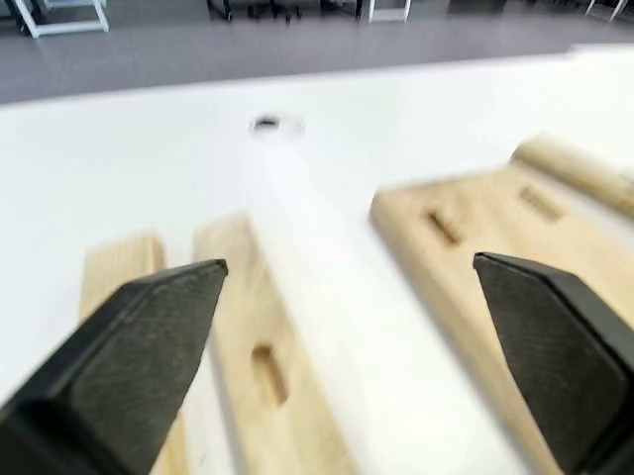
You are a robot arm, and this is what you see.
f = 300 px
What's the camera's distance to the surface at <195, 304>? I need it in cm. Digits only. 8
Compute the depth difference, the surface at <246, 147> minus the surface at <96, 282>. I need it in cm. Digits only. 13
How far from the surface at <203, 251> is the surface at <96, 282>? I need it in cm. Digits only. 7
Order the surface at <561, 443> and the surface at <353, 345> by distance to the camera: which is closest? surface at <561, 443>
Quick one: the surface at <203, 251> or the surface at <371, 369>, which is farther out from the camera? surface at <203, 251>
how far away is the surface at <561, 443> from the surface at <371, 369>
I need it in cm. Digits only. 12
